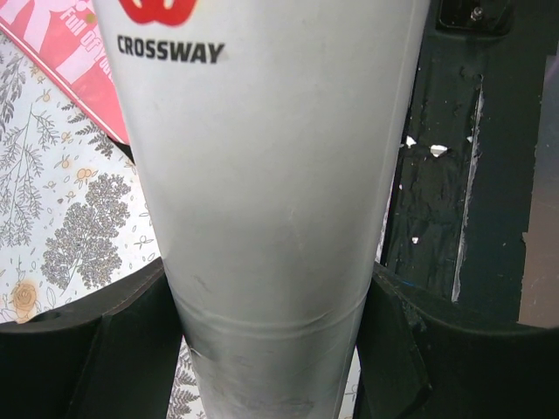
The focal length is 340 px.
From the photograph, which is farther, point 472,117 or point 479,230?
point 472,117

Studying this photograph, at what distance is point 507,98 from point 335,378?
0.344 m

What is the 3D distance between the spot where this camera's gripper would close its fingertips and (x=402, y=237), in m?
0.212

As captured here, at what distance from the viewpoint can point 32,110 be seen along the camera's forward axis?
39.3 cm

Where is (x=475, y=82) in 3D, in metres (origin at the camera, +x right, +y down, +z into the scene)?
(0.202, -0.130, 0.338)

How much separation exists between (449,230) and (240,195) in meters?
0.306

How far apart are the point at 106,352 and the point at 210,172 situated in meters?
0.045

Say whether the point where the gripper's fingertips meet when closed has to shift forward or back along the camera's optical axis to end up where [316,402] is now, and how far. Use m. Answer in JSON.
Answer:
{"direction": "back", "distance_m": 0.037}

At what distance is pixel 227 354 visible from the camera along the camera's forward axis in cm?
9.4

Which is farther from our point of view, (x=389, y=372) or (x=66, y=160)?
(x=66, y=160)

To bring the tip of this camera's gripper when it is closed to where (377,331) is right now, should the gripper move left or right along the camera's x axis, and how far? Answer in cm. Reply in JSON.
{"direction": "right", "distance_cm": 3.3}

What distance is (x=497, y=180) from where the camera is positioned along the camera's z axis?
1.043 feet

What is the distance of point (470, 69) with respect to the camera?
0.341 m

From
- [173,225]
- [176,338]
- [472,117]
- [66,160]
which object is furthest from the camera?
[66,160]

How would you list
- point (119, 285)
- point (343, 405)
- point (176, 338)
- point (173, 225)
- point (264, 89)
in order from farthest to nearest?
1. point (343, 405)
2. point (176, 338)
3. point (119, 285)
4. point (173, 225)
5. point (264, 89)

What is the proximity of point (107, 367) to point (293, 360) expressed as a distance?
4.6 cm

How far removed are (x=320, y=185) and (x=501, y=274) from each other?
12.46 inches

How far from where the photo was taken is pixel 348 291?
3.38 inches

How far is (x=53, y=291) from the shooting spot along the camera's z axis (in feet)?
1.156

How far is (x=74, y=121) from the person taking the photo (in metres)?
0.383

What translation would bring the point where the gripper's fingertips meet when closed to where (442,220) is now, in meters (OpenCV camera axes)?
(0.160, -0.011, 0.170)

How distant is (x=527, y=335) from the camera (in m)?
0.044

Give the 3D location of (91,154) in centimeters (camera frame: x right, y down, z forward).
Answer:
(-19.9, -6.3, 37.4)

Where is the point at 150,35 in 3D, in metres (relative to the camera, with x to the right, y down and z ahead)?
(-0.018, -0.027, 0.051)

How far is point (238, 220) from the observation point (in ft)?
0.217

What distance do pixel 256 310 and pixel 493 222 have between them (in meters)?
0.310

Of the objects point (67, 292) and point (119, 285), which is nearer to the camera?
point (119, 285)
